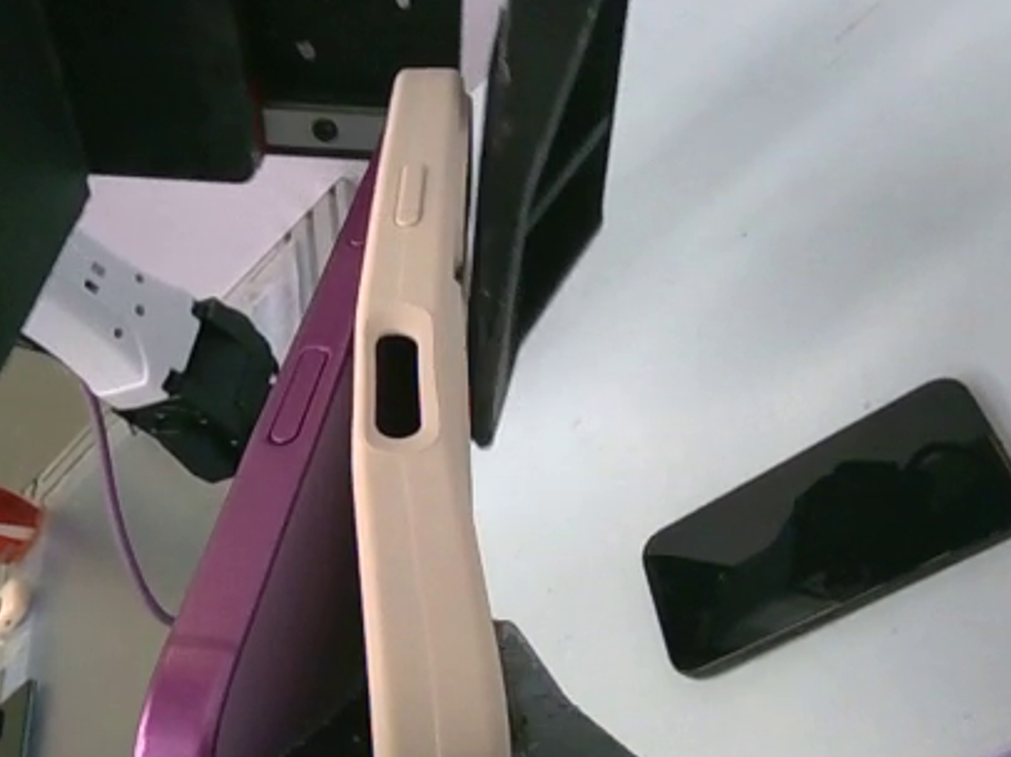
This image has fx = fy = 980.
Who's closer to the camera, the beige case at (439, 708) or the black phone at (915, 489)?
the beige case

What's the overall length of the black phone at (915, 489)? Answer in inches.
about 5.7 in

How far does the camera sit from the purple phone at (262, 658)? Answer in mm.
about 101 mm

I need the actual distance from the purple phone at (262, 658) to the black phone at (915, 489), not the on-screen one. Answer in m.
about 0.319 m

